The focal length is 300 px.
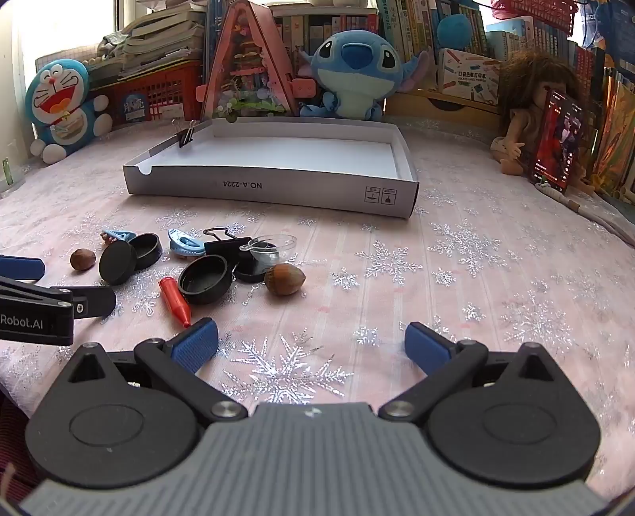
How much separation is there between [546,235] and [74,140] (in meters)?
0.866

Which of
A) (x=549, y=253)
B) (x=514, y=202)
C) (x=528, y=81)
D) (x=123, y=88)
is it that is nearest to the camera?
(x=549, y=253)

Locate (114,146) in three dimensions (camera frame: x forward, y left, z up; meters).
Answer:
(0.460, 0.398, 0.212)

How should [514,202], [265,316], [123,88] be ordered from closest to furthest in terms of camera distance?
[265,316]
[514,202]
[123,88]

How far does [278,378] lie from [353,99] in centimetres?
41.6

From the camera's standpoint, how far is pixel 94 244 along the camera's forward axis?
0.213m

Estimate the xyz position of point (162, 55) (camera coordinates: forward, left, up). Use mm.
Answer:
(456, 319, 415)

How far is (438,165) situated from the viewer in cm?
36.4

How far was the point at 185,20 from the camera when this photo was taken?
407 millimetres

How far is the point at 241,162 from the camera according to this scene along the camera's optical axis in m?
0.343

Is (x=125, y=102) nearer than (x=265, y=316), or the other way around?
(x=265, y=316)

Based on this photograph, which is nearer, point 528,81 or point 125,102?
point 528,81

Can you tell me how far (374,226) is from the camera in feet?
0.783

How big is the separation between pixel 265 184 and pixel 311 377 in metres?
0.171

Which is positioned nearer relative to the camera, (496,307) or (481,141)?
(496,307)

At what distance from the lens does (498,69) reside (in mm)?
402

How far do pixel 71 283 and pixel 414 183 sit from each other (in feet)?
0.949

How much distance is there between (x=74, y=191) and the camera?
30.4 cm

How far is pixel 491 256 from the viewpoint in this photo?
211 mm

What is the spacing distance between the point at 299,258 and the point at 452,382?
0.150 meters

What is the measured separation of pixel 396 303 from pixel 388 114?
0.444m

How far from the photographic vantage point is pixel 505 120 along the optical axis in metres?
0.416

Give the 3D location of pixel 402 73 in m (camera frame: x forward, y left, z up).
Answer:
(0.396, -0.140, 0.288)
